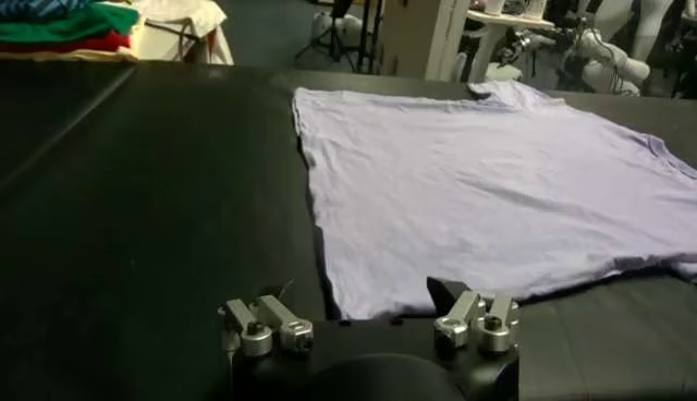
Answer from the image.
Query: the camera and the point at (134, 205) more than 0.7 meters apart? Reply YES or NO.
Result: NO
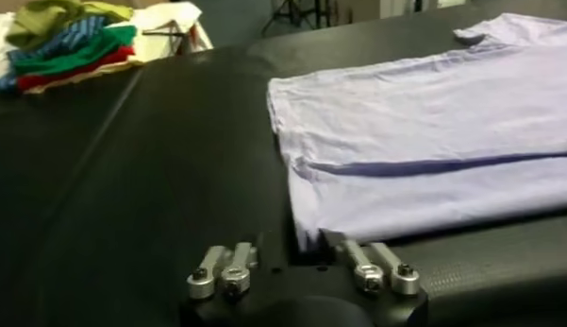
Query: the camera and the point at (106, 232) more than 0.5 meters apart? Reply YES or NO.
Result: NO
